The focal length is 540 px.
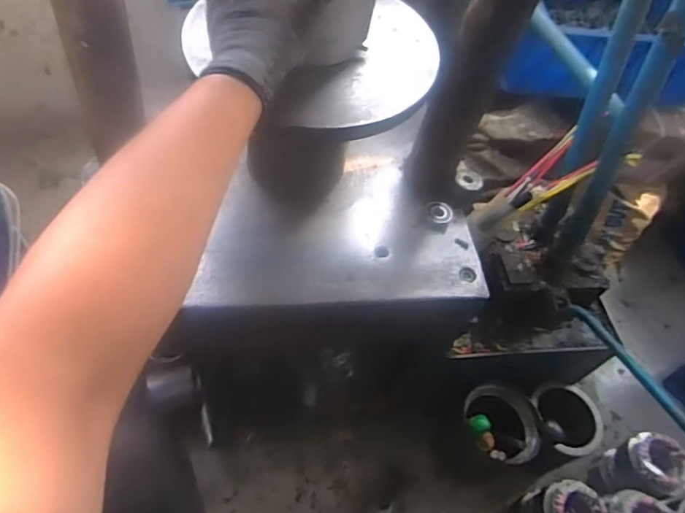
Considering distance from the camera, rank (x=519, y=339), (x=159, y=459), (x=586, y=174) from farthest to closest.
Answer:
(x=519, y=339) → (x=586, y=174) → (x=159, y=459)

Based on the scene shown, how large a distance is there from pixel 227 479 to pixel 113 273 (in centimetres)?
69.8

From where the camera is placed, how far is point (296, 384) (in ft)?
3.032

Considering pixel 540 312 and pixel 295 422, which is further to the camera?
pixel 295 422

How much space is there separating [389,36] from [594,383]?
2.661ft

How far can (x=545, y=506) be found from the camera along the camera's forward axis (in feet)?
2.659

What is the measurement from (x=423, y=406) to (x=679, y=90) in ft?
2.294

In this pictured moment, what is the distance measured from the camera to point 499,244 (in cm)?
78.2

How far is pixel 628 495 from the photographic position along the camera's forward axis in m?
0.822

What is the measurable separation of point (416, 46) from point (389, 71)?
0.178 feet

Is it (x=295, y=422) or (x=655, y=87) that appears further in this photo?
(x=295, y=422)

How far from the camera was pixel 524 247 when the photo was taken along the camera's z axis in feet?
2.581

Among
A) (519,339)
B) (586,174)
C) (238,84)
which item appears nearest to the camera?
(238,84)

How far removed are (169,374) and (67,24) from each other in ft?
1.883

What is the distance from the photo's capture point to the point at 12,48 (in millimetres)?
1011

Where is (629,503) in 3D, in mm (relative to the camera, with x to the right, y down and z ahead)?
(388, 333, 812)

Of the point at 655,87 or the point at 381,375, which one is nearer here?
the point at 655,87

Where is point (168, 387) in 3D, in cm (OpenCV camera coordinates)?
(-27.8, 20.4, 85.0)

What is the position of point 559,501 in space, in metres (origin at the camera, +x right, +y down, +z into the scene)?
(0.293, 0.332, 0.807)

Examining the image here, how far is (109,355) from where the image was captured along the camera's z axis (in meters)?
0.265

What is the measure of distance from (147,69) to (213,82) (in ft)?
2.704

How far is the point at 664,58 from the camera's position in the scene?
21.43 inches

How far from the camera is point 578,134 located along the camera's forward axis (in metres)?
0.684
